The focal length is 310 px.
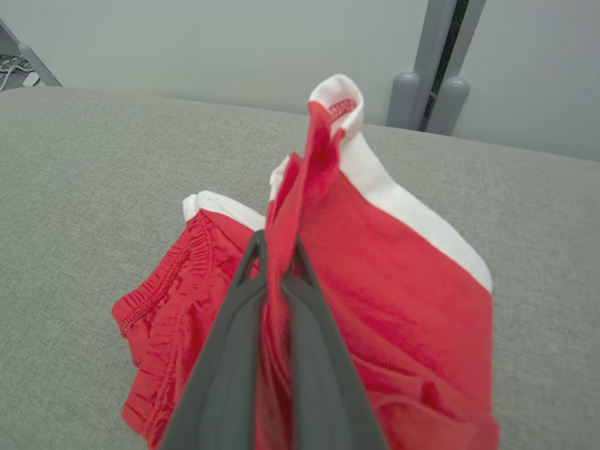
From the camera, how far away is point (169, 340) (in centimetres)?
13.9

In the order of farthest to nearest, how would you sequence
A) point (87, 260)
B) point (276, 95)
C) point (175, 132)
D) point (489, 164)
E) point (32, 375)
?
point (276, 95) > point (175, 132) > point (489, 164) > point (87, 260) > point (32, 375)

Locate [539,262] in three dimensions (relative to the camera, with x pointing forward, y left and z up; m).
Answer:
(0.185, -0.140, -0.022)

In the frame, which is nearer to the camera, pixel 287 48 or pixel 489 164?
pixel 489 164

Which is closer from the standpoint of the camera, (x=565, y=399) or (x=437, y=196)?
(x=565, y=399)

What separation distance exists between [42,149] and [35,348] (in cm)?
21.8

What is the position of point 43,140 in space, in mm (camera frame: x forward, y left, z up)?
(302, 276, 91)

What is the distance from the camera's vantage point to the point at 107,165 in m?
0.265

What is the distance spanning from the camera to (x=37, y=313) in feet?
0.627

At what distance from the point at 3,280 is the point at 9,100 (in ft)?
1.073

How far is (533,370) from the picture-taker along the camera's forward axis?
154 millimetres

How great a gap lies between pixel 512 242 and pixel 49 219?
340 millimetres

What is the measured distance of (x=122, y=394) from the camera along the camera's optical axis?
0.161m

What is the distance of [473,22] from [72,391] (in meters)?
0.547

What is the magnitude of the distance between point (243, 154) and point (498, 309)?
208 millimetres

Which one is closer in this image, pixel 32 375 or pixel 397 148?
pixel 32 375

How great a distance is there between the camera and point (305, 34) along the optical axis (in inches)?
18.57

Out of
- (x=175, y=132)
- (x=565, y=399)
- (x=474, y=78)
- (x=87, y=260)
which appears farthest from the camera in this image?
(x=474, y=78)

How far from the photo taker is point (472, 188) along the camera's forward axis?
0.221 meters

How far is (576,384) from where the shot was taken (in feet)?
0.491

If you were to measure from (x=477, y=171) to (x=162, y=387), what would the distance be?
24.4 centimetres

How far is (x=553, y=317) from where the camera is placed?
0.548 ft

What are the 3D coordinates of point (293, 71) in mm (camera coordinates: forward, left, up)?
(535, 12, 271)
